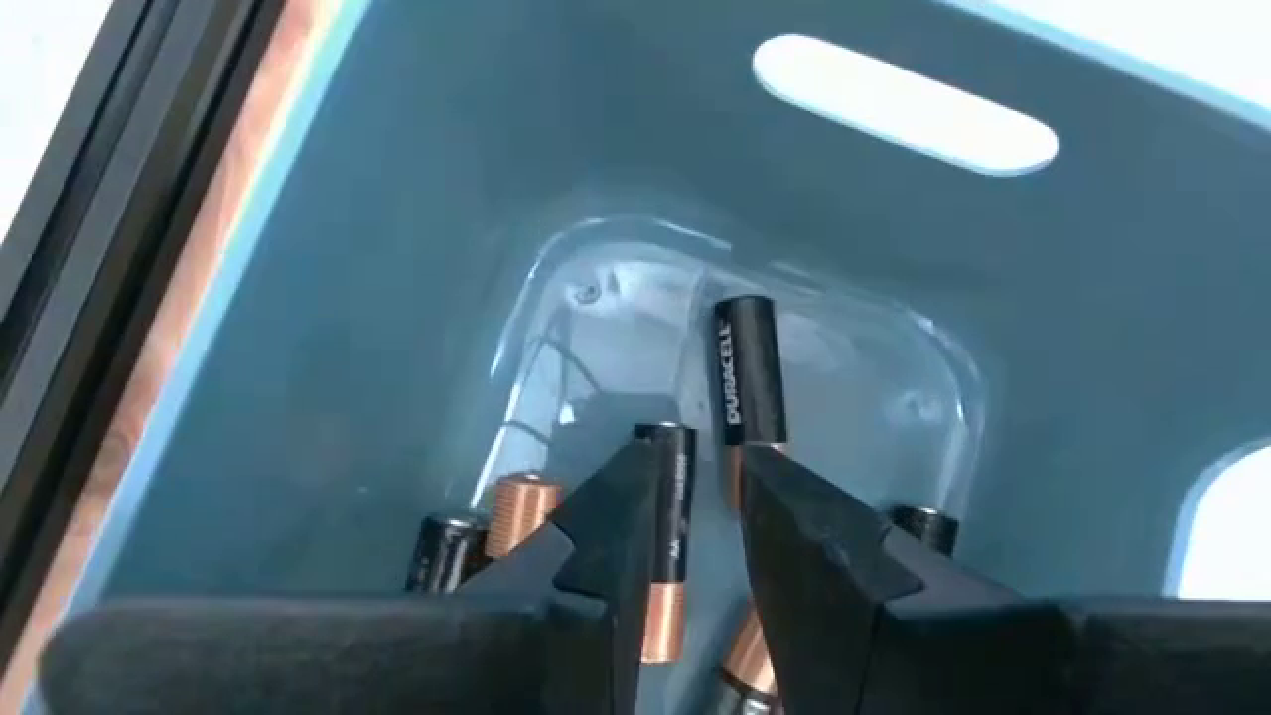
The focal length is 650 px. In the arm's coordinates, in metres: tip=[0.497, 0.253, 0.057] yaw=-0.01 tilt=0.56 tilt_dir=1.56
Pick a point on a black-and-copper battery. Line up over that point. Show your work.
Black-and-copper battery: at (672, 543)
Spot straight below the gripper: (694, 480)
Error right in the picture: about -0.004 m
Error up in the picture: about -0.012 m
Picture right, in the arm's axes = (cos(yaw), sin(yaw)) = (cos(-0.01), sin(-0.01)) = (1.000, -0.010)
Picture up, in the arm's axes = (-sin(yaw), cos(yaw)) = (0.010, 1.000)
Move = error right * picture right + error up * picture up = -0.004 * (1.000, -0.010) + (-0.012) * (0.010, 1.000) = (-0.004, -0.012) m
New position = tip + move = (0.497, 0.253) + (-0.004, -0.012) = (0.493, 0.241) m
Distance to move = sqrt((-0.004)^2 + (-0.012)^2) = 0.013 m
Lined up before moving (within 0.02 m)? 0.013 < 0.02, so yes
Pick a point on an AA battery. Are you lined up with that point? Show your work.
AA battery: at (527, 495)
Spot straight below the gripper: (694, 480)
Error right in the picture: about -0.031 m
Error up in the picture: about -0.003 m
Picture right, in the arm's axes = (cos(yaw), sin(yaw)) = (cos(-0.01), sin(-0.01)) = (1.000, -0.010)
Picture up, in the arm's axes = (-sin(yaw), cos(yaw)) = (0.010, 1.000)
Move = error right * picture right + error up * picture up = -0.031 * (1.000, -0.010) + (-0.003) * (0.010, 1.000) = (-0.031, -0.003) m
New position = tip + move = (0.497, 0.253) + (-0.031, -0.003) = (0.466, 0.250) m
Distance to move = sqrt((-0.031)^2 + (-0.003)^2) = 0.031 m
Lined up (within 0.02 m)? 0.031 >= 0.02, so no
